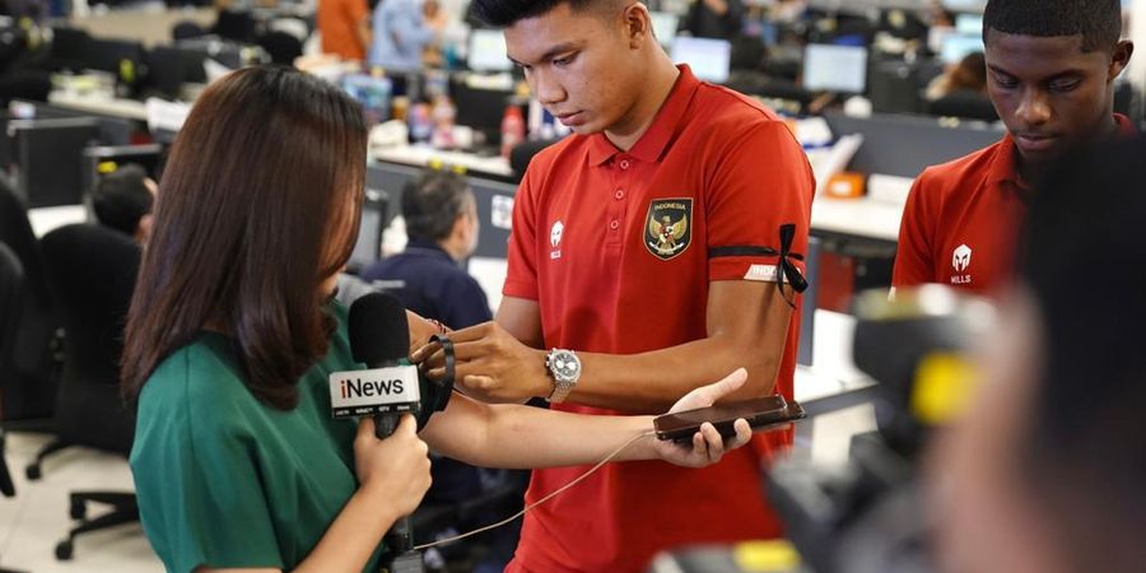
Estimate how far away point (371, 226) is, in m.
5.09
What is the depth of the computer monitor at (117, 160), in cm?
599.6
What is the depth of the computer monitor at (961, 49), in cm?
1078.1
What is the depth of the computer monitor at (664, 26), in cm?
1191.4
